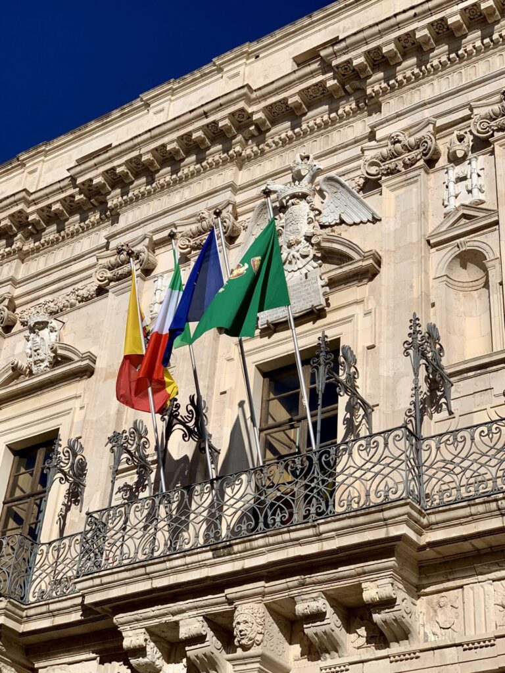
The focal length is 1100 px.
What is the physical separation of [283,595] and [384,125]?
5913mm

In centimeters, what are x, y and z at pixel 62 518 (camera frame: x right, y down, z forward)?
(-221, 211, 1273)

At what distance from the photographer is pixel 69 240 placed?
15758 mm

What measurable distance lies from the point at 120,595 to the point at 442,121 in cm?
629

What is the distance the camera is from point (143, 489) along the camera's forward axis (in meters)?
12.0

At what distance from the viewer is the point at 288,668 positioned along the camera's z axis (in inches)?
377

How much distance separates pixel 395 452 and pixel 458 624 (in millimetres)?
1692

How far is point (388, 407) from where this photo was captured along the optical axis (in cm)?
1070

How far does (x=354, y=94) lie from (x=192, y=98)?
307cm

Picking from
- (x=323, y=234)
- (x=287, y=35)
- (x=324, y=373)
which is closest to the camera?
(x=324, y=373)

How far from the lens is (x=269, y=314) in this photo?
12422 millimetres

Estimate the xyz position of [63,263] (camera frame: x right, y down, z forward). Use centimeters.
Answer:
(-268, -103, 1552)

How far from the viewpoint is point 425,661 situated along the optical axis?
29.0 ft

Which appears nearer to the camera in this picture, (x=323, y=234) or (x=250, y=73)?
(x=323, y=234)

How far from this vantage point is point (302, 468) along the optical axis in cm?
1045

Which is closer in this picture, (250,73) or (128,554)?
(128,554)

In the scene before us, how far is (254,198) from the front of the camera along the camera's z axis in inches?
539

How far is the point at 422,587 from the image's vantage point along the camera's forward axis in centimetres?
927

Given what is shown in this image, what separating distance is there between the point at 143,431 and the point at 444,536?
14.8ft

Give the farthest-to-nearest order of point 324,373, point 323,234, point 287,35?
point 287,35 > point 323,234 > point 324,373

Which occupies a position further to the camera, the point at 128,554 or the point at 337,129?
the point at 337,129

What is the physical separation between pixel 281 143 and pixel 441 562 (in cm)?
651

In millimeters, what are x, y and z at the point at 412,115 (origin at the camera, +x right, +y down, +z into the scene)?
(1847, -2552, 12633)
